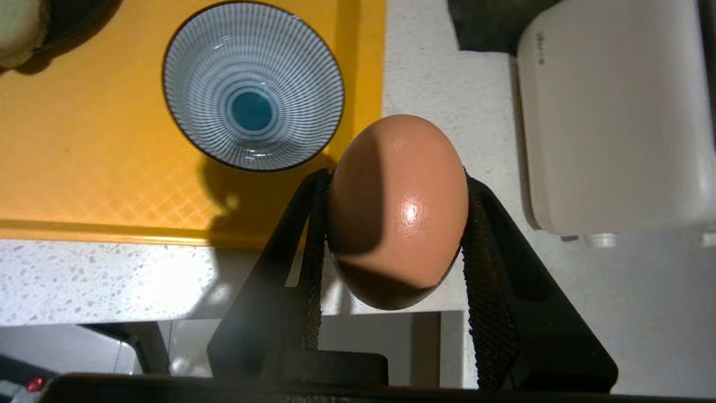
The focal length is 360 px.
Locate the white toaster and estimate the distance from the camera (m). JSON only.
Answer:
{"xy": [610, 129], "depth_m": 0.292}

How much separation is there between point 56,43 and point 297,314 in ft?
0.85

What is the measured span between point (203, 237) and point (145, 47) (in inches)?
5.42

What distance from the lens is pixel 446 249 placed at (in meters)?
0.11

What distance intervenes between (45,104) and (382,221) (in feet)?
0.82

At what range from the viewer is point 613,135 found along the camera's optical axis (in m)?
0.29

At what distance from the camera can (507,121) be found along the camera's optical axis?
1.301 feet

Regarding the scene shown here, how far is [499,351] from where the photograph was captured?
0.08 metres

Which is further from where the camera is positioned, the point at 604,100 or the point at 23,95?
the point at 604,100

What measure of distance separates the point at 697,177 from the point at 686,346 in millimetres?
329

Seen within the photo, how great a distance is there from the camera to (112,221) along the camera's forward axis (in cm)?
23.4

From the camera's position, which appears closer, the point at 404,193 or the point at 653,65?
the point at 404,193

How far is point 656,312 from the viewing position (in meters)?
0.42

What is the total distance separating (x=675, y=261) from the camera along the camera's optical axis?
1.466ft

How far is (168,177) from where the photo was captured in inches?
9.64

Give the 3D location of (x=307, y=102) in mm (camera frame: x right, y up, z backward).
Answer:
(-35, 69, -253)

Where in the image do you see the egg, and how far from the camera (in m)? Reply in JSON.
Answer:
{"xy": [397, 210], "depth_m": 0.099}

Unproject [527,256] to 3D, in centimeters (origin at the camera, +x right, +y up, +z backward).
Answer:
(4.4, -1.4, -9.2)

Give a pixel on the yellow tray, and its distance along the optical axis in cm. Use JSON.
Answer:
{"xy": [84, 184], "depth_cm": 22.9}

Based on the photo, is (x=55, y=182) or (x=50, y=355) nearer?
(x=55, y=182)
